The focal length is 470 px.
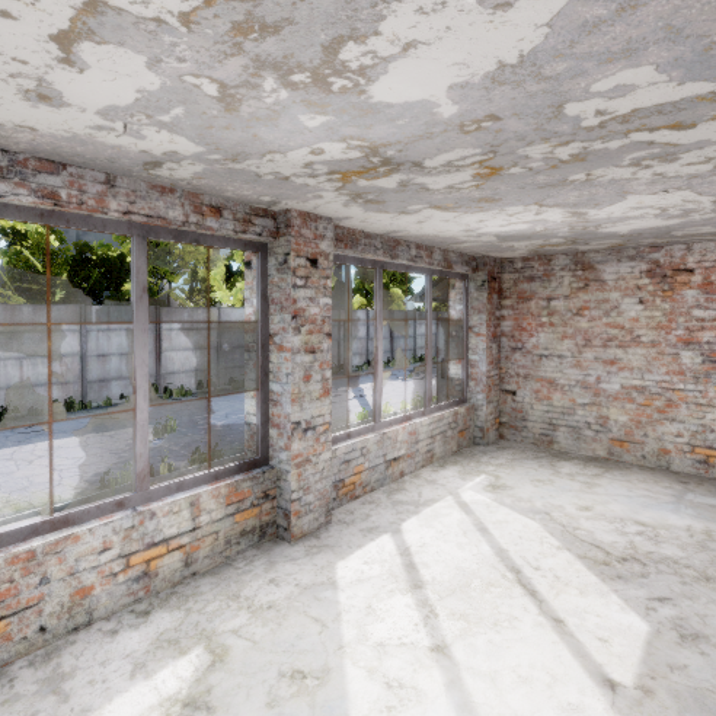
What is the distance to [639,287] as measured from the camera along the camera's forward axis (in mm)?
7067

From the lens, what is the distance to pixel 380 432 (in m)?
6.03

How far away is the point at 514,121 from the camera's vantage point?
7.88 ft

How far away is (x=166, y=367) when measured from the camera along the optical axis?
1911 centimetres

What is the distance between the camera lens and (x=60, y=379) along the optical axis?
1603 cm

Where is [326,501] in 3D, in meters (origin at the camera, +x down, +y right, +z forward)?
(1.47, -0.34, 4.94)

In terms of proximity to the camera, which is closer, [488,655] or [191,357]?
[488,655]

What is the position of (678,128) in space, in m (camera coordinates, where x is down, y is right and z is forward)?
(-1.24, 1.72, 2.55)

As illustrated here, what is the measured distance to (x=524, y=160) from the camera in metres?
3.03

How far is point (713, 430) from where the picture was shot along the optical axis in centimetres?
671

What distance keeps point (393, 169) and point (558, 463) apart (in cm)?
567

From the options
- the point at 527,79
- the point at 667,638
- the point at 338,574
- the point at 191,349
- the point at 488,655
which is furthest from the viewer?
the point at 191,349

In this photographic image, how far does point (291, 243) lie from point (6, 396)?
1538cm

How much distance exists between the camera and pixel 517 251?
24.1 ft

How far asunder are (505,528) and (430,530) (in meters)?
0.79

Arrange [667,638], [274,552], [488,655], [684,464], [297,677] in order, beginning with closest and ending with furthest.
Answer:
[297,677], [488,655], [667,638], [274,552], [684,464]

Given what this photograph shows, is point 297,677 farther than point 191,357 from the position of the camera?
No

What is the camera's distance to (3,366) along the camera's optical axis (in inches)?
577

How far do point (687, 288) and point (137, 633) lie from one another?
7.58m

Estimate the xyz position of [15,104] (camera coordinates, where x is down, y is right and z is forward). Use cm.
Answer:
(-122, -164, 206)

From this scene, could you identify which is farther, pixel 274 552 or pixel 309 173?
pixel 274 552

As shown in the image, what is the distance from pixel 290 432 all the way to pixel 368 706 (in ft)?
7.29

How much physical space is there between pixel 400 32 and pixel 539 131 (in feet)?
4.14
